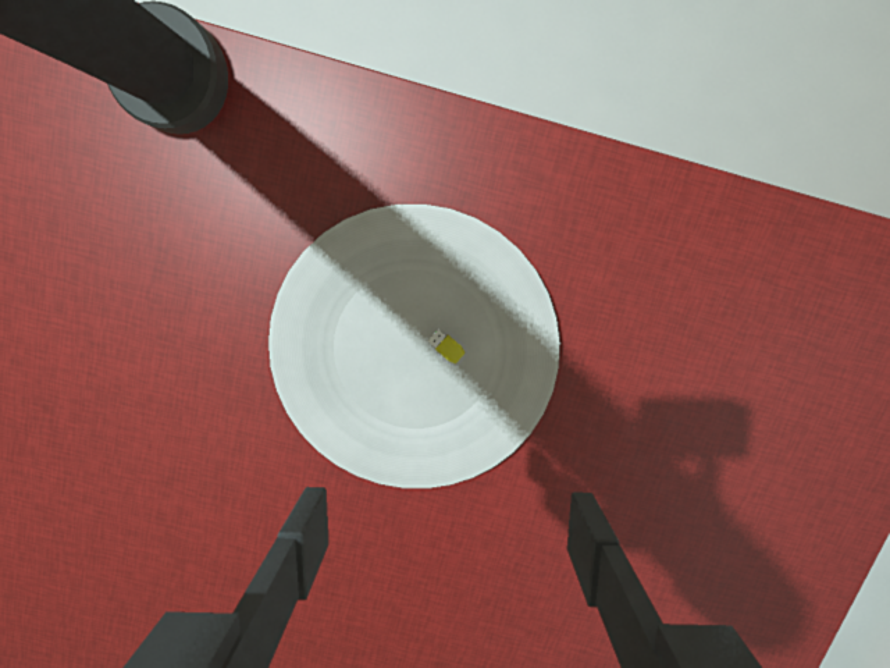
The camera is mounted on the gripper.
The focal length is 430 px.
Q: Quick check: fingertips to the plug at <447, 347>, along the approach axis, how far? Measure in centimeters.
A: 23.5 centimeters
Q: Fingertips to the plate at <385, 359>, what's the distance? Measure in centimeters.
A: 25.1 centimeters
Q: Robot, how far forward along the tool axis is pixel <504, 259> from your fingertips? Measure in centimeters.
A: 23.6 centimeters
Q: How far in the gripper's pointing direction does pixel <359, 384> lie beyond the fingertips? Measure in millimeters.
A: 244 millimeters
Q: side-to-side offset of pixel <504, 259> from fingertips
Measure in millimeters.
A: right: 44 millimeters
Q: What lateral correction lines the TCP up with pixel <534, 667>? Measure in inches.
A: right: 3.5 inches
